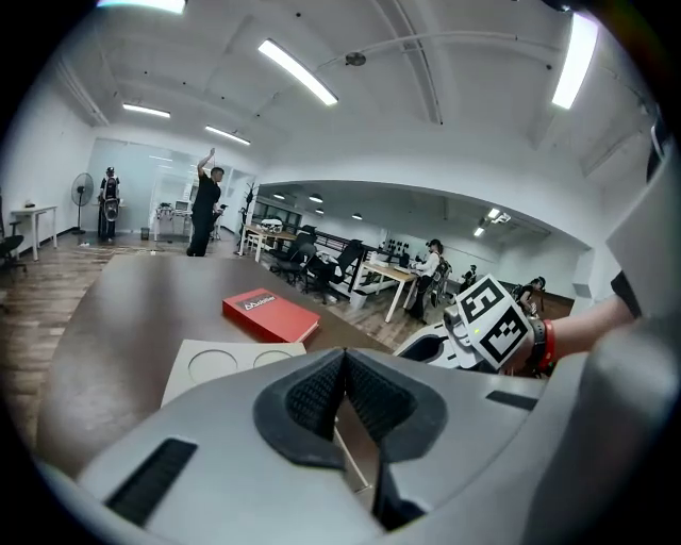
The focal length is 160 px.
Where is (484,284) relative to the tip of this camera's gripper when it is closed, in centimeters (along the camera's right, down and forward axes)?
(17.7, -3.7, 5.4)

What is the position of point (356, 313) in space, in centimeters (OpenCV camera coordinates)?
(25.8, 63.1, 236.2)

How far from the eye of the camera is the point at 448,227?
4365 mm

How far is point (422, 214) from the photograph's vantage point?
4571 millimetres

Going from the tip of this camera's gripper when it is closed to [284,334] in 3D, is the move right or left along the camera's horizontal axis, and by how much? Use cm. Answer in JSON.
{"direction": "left", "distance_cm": 14.0}

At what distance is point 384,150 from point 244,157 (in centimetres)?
411.8

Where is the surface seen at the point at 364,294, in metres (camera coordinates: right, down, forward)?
(0.399, 0.369, 2.566)

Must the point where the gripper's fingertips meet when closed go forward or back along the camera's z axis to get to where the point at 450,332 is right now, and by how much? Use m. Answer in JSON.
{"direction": "forward", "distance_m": 0.082}

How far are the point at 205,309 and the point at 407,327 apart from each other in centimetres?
250.4

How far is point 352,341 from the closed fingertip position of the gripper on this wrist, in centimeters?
40.4

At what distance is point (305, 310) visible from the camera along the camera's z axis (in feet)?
1.673

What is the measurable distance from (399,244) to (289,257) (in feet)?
10.988

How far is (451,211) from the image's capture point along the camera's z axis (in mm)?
4264

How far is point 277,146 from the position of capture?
3988 millimetres

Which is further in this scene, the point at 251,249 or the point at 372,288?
the point at 251,249

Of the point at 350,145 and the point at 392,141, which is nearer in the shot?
the point at 392,141

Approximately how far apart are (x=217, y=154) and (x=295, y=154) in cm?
228.1

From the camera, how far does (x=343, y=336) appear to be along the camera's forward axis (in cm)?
49.0

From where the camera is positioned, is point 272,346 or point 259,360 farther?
point 272,346

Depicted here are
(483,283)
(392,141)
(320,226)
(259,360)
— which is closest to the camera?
(483,283)

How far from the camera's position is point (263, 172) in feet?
14.442

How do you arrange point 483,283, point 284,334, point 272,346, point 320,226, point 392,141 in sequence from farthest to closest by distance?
point 320,226 > point 392,141 > point 284,334 > point 272,346 > point 483,283

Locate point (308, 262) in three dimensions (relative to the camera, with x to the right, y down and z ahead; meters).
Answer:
(-0.487, -0.142, 2.426)

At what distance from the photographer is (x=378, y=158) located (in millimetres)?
2321

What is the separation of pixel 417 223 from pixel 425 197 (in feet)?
2.701

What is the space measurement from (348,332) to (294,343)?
240mm

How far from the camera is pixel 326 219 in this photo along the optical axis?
5.042 meters
